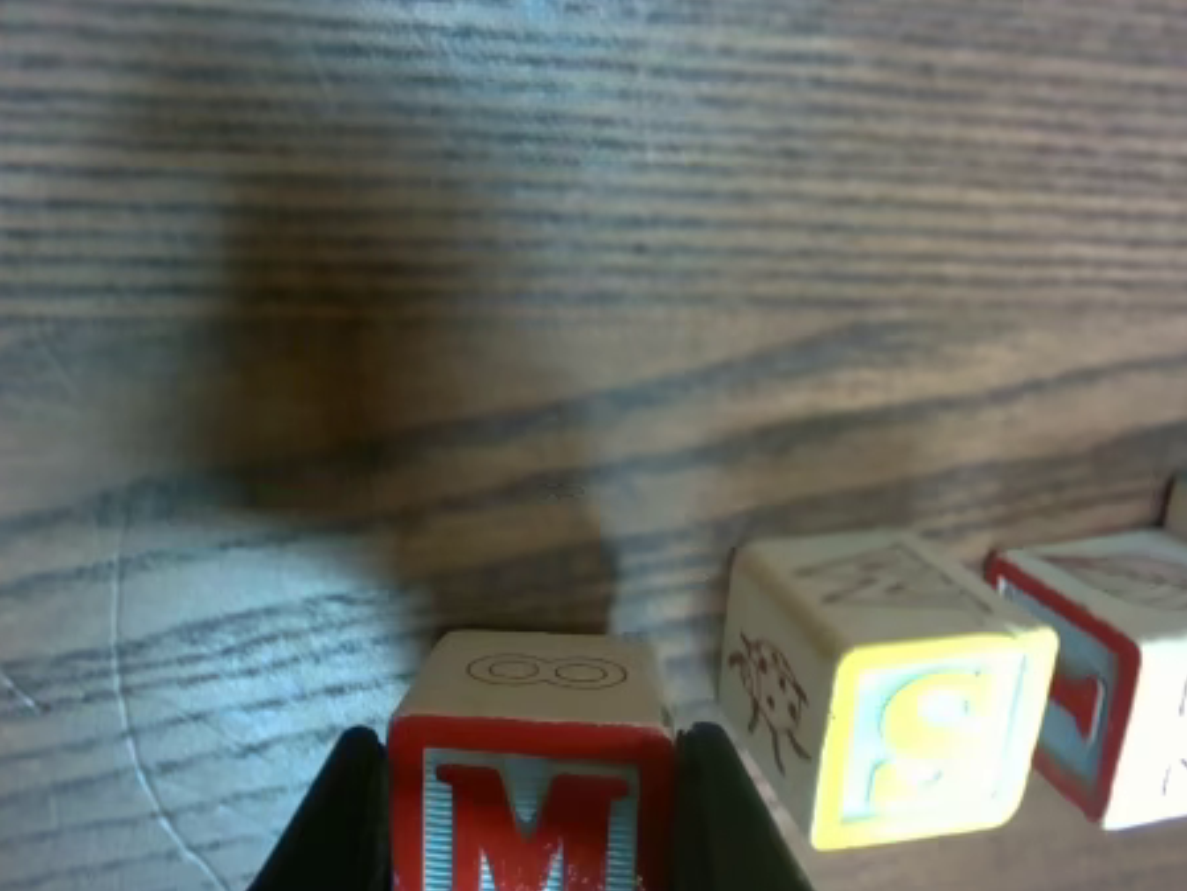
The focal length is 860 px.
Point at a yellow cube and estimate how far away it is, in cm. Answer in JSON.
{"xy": [889, 667], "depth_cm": 10.1}
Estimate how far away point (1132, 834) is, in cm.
16.4
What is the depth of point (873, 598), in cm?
11.0
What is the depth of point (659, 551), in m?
0.124
